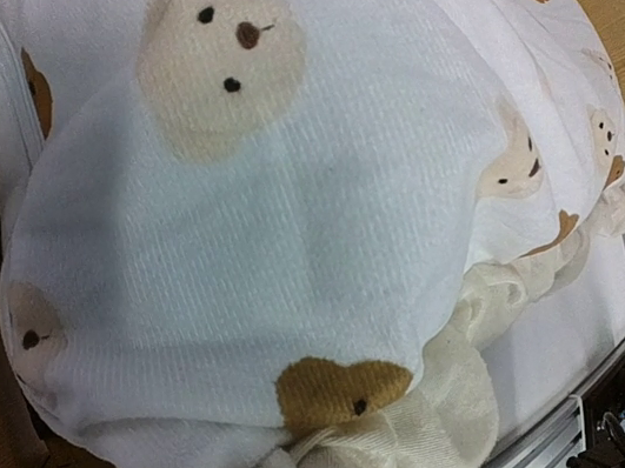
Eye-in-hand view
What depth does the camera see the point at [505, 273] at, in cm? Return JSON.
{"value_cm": 15.9}
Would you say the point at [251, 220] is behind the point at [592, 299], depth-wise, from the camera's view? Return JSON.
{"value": false}
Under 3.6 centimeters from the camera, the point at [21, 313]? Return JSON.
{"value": false}
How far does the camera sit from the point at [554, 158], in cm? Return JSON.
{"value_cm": 13.4}
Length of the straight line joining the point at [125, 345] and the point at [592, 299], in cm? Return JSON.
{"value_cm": 50.2}
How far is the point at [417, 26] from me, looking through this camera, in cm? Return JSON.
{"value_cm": 7.6}
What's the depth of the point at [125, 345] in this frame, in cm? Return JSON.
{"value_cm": 6.7}
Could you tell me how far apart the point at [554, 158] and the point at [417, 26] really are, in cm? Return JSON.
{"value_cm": 9.3}
